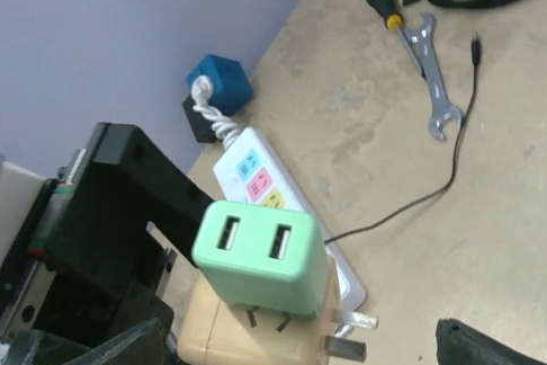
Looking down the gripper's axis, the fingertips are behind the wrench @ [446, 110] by 31.8 centimeters.
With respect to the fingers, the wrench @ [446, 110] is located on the right.
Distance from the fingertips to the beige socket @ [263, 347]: 4.9 centimeters.
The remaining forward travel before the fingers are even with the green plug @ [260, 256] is 2.1 centimeters.
